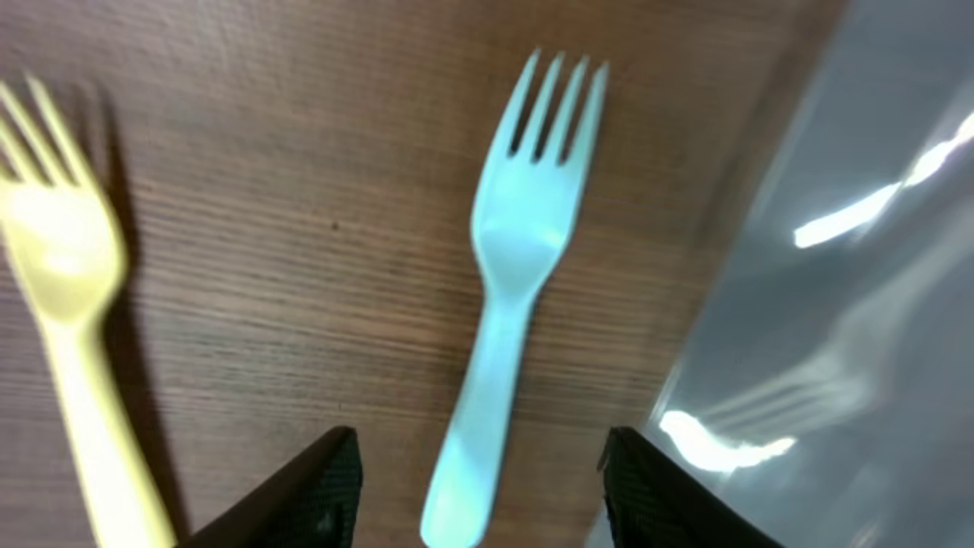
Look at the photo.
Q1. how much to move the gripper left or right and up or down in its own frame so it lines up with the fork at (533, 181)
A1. right: 0.5 inches, up: 1.6 inches

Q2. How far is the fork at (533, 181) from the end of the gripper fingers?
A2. approx. 2.5 inches

